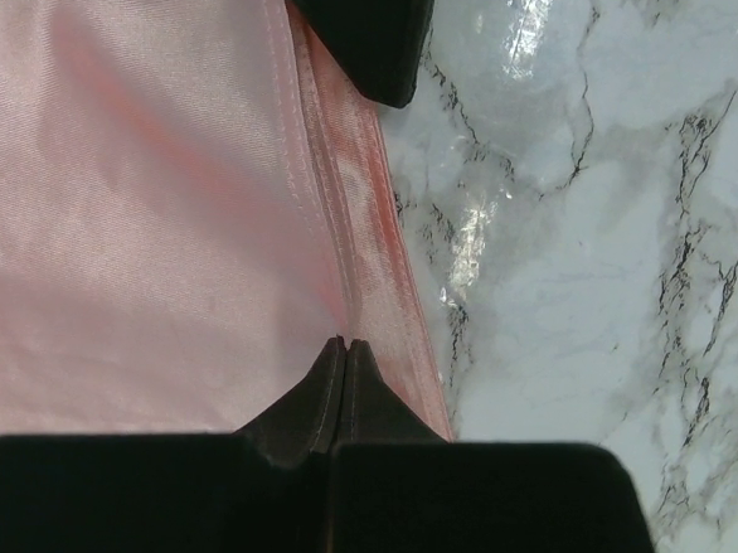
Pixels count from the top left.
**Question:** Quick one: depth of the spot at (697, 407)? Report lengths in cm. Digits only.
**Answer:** 18.7

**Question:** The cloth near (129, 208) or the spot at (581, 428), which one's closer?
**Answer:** cloth near (129, 208)

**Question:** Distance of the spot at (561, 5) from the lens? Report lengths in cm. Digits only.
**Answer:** 14.2

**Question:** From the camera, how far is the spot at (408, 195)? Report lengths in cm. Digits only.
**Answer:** 15.6

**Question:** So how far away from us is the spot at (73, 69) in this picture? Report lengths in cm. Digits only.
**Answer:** 14.1

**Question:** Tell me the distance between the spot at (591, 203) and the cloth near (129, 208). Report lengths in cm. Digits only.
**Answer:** 14.8

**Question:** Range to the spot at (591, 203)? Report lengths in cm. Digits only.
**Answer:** 16.0

